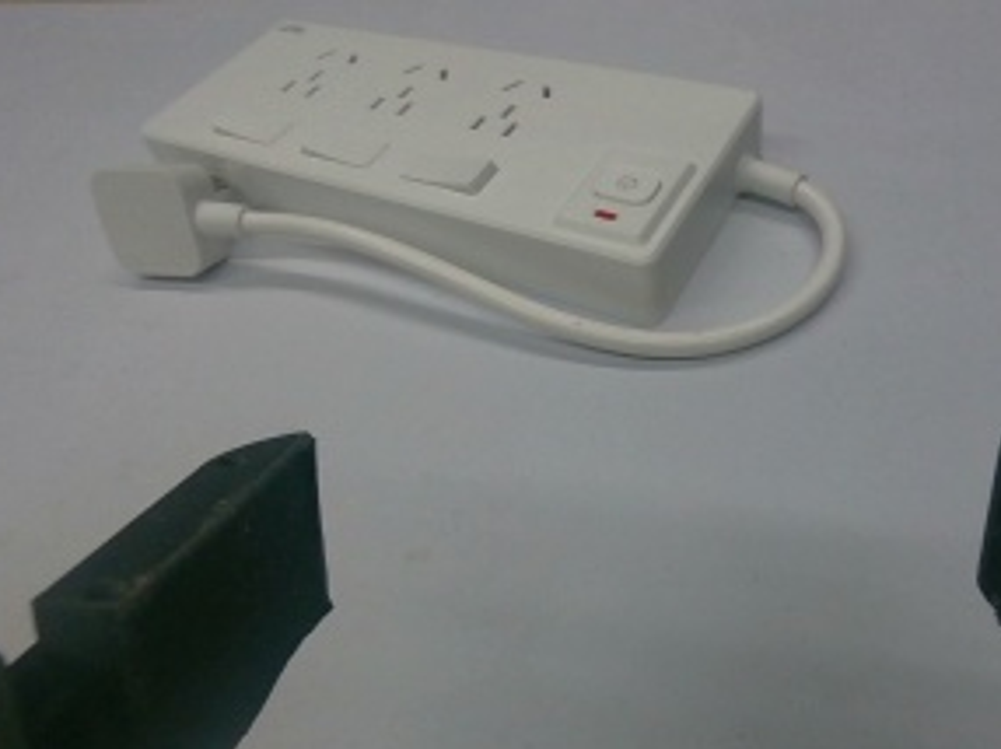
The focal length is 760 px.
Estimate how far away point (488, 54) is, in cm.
28.0
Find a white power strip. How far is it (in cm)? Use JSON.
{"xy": [540, 176], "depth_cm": 22.9}
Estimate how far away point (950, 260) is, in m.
0.22
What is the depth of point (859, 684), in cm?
15.4
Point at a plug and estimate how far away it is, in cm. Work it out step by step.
Pixel: (145, 197)
Edges: (145, 167), (182, 277)
Size in pixels = √((182 - 145)² + (277 - 167)²) = 116 px
Physical size ≈ 3.6 cm
Distance = focal length · physical size / size in pixels = 760 · 3.6 / 116 = 23.6 cm
